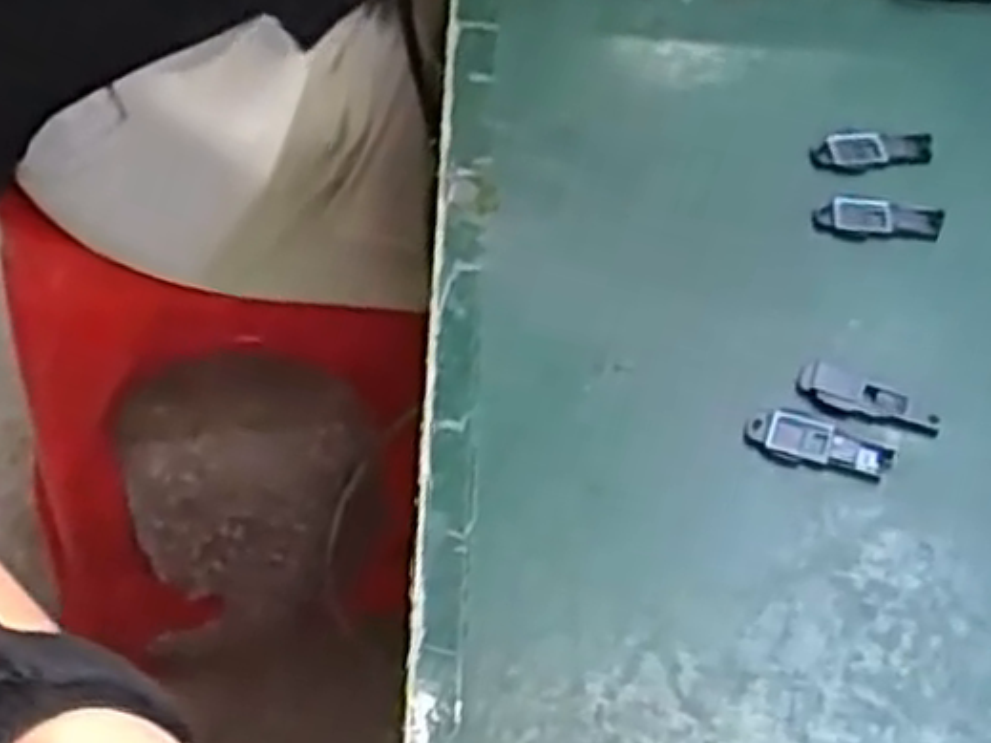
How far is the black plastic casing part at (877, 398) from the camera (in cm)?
38.0
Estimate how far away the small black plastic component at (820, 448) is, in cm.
37.2
